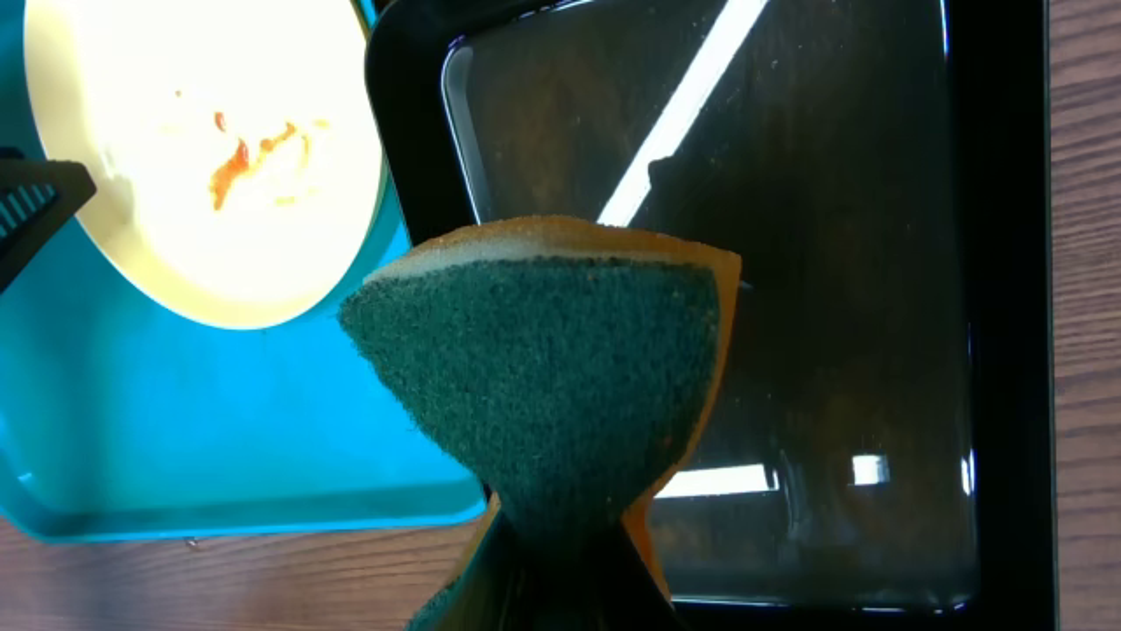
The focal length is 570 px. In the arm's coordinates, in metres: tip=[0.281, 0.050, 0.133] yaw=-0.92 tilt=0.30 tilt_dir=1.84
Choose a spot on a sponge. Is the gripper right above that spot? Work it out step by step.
Sponge: at (538, 332)
Where the gripper would land: (657, 296)
Gap right in the image ≈ 0.001 m
Gap up in the image ≈ 0.038 m (as if seen from straight overhead; perspective puts the point's pixel below the landing spot)
Image right, in the arm's axes = (cos(yaw), sin(yaw)) = (cos(-0.92), sin(-0.92)) = (0.606, -0.796)
Image up, in the arm's axes = (-sin(yaw), cos(yaw)) = (0.796, 0.606)
Move = gap right × image right + gap up × image up = 0.001 × (0.606, -0.796) + 0.038 × (0.796, 0.606) = (0.031, 0.022) m
Goal = tip + move = (0.281, 0.050) + (0.031, 0.022) = (0.312, 0.072) m
Distance to move = √(0.031² + 0.022²) = 0.038 m
Lined up (within 0.02 m)? 0.038 ≥ 0.02, so no
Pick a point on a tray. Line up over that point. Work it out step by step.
Tray: at (188, 430)
Where the gripper would land: (657, 296)
Gap right in the image ≈ -0.266 m
Gap up in the image ≈ -0.107 m
Image right, in the arm's axes = (cos(yaw), sin(yaw)) = (cos(-0.92), sin(-0.92)) = (0.606, -0.796)
Image up, in the arm's axes = (-sin(yaw), cos(yaw)) = (0.796, 0.606)
Move = gap right × image right + gap up × image up = -0.266 × (0.606, -0.796) + (-0.107) × (0.796, 0.606) = (-0.246, 0.147) m
Goal = tip + move = (0.281, 0.050) + (-0.246, 0.147) = (0.035, 0.197) m
Distance to move = √((-0.246)² + 0.147²) = 0.287 m
Lined up before moving (within 0.02 m)? 0.287 ≥ 0.02, so no
